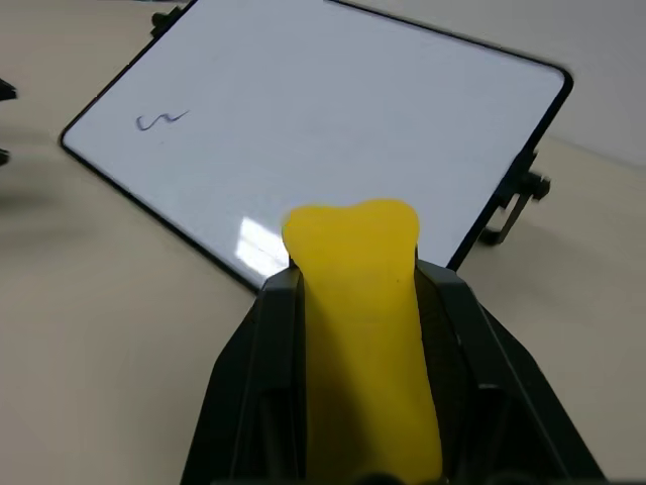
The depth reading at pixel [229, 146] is 238 millimeters.
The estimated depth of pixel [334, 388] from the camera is 84 millimeters.
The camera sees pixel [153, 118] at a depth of 267 millimeters.
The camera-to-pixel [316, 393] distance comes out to 83 millimeters.
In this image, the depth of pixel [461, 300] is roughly 74 millimeters.
